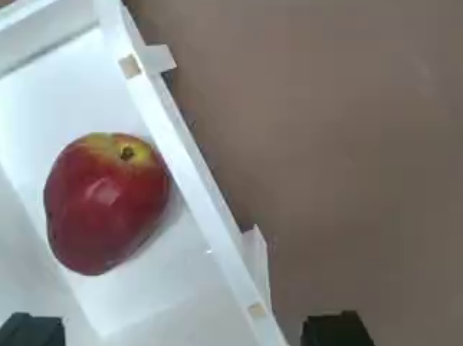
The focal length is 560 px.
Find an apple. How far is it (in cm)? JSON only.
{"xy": [108, 183], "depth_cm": 31.0}
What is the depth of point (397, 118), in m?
0.364
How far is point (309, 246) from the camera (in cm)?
38.2
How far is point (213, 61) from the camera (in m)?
0.362
